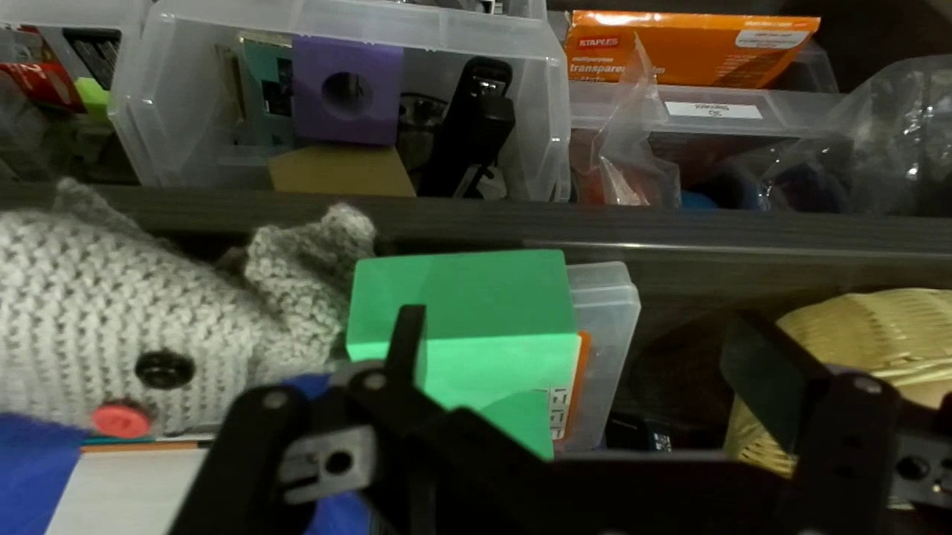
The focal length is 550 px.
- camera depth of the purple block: 41 cm
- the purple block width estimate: 7 cm
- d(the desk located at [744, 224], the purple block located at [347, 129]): 29 cm
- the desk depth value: 25 cm
